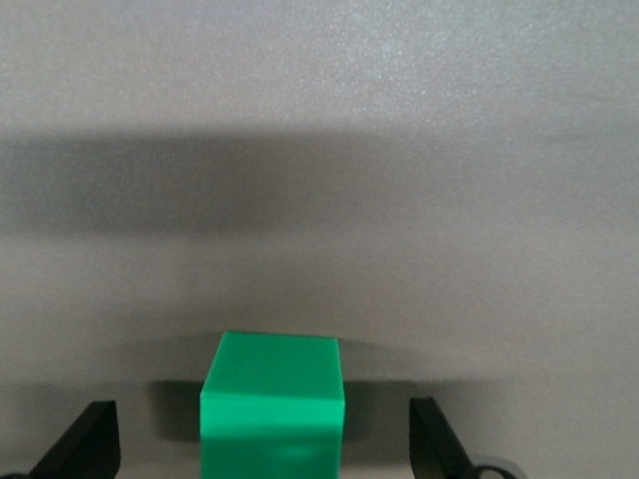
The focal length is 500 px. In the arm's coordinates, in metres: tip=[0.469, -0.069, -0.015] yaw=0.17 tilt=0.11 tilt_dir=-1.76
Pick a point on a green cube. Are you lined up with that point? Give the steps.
Green cube: pixel (273, 400)
Where the gripper would land: (264, 409)
Gap right in the picture: about 0.007 m
Gap up in the picture: about 0.027 m
Picture right, in the arm's axes = (cos(yaw), sin(yaw)) = (cos(0.17), sin(0.17)) = (0.986, 0.169)
Picture up, in the arm's axes = (-sin(yaw), cos(yaw)) = (-0.169, 0.986)
Move = gap right * picture right + gap up * picture up = 0.007 * (0.986, 0.169) + 0.027 * (-0.169, 0.986) = (0.002, 0.028) m
New position = tip + move = (0.469, -0.069) + (0.002, 0.028) = (0.471, -0.041) m
Distance to move = sqrt(0.002^2 + 0.028^2) = 0.028 m
Lined up (within 0.02 m)? 0.028 >= 0.02, so no
